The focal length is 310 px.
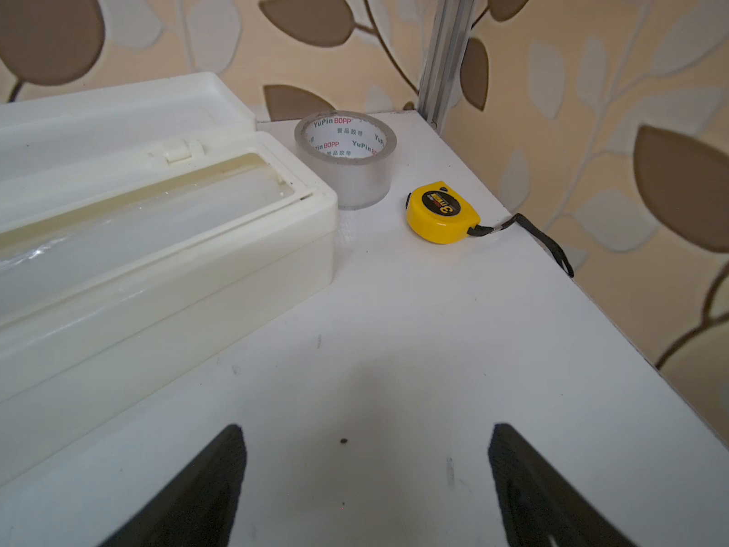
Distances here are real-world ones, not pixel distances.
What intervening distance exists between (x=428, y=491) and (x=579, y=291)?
0.720ft

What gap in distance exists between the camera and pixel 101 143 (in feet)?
0.666

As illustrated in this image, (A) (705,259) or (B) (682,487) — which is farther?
(A) (705,259)

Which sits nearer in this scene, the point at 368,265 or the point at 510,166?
the point at 368,265

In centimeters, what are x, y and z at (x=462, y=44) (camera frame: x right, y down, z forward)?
(11.2, -24.3, 34.7)

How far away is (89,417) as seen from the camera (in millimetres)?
159

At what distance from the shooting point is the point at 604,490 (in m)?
0.175

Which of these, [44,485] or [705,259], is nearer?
[44,485]

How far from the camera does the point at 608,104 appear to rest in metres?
0.238

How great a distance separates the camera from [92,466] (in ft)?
0.504

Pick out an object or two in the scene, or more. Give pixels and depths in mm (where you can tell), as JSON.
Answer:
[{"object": "grey tape roll", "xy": [346, 155]}, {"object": "long white dispenser box", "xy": [110, 265]}, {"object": "yellow tape measure", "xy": [442, 211], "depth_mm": 275}]

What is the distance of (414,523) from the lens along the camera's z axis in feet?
0.509

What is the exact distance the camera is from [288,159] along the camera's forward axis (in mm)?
207

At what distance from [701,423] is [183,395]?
342 mm

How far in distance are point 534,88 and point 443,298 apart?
0.209 m

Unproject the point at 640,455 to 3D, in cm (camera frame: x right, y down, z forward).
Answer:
(17.0, 10.5, 19.1)

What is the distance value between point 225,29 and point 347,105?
17.1 centimetres

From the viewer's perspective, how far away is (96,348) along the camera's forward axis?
0.444 feet
